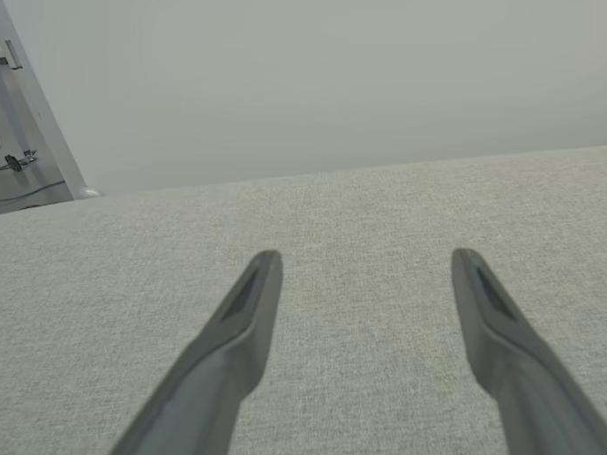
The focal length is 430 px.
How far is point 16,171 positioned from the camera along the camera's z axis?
4.796ft

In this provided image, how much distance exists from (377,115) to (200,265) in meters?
0.38

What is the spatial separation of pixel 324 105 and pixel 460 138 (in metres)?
0.20

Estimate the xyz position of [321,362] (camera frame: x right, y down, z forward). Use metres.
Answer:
(0.009, 0.064, 0.203)

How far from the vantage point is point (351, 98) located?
0.56 metres

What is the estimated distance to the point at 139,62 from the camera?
1.845 ft

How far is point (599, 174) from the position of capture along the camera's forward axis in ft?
1.04

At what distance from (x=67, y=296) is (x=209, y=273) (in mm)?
87

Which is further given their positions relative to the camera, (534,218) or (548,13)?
(548,13)

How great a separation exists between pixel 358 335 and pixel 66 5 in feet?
1.77

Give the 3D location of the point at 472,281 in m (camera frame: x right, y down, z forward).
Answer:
(0.036, 0.012, 0.089)

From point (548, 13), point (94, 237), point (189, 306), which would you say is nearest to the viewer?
point (189, 306)

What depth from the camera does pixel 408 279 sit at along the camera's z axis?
23.9cm

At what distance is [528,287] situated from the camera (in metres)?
0.22

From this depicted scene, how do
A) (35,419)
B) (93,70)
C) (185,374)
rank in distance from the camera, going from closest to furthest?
(185,374)
(35,419)
(93,70)

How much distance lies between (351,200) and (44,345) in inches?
8.36

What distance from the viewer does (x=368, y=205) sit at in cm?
31.5

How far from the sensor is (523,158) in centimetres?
37.2

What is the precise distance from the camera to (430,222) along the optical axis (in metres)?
0.28

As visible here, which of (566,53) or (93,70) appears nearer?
(566,53)

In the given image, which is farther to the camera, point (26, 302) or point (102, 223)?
point (102, 223)

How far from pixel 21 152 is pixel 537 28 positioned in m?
1.61

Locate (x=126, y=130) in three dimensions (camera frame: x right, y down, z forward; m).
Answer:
(-0.240, -0.134, 0.620)
